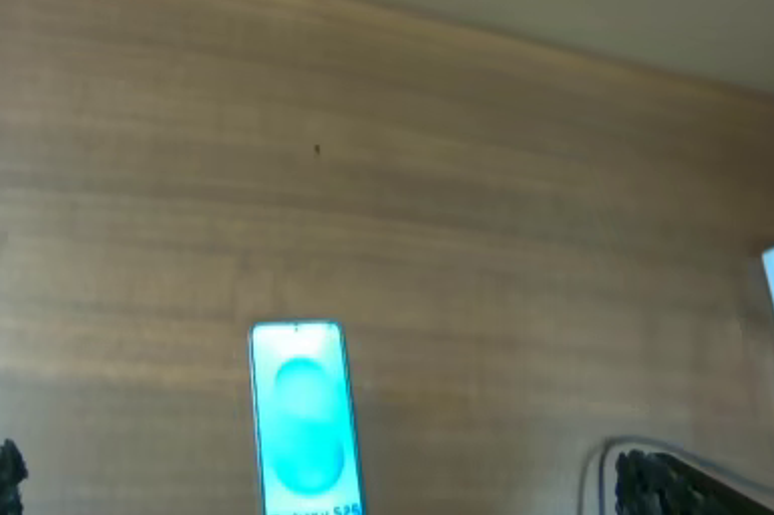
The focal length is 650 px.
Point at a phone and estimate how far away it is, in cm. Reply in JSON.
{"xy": [304, 427], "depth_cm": 45.6}
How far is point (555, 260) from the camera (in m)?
0.579
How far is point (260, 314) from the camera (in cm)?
48.2
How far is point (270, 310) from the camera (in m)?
0.485
